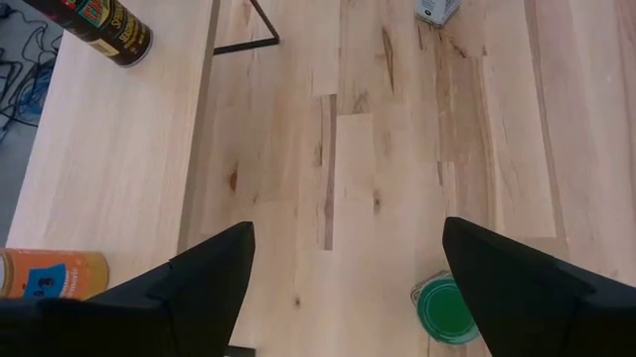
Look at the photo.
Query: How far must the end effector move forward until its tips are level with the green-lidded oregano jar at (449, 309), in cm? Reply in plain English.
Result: Only counting the approach direction, the green-lidded oregano jar at (449, 309) is forward of the fingertip plane by 8.3 cm.
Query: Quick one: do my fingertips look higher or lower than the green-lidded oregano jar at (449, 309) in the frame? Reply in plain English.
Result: In the frame, the fingertips appear higher than the green-lidded oregano jar at (449, 309).
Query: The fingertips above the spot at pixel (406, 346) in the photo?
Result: Yes.
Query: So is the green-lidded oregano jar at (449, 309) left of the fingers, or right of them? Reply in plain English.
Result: To center on the green-lidded oregano jar at (449, 309), the arm must translate right.
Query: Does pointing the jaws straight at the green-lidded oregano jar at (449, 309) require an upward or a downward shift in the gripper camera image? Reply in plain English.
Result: For pointing at the green-lidded oregano jar at (449, 309), the required shift in the wrist image is down.
